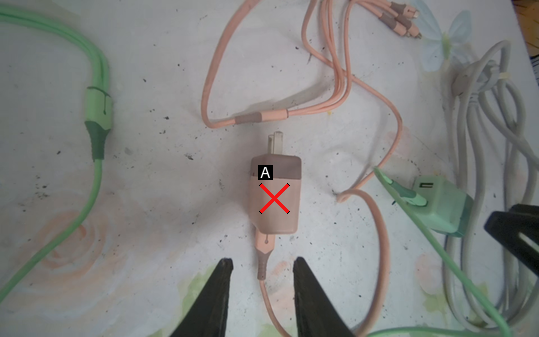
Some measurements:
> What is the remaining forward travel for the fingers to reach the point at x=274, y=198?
3.1 centimetres.
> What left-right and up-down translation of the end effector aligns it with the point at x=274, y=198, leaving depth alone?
Right: 0.8 centimetres, up: 1.8 centimetres.
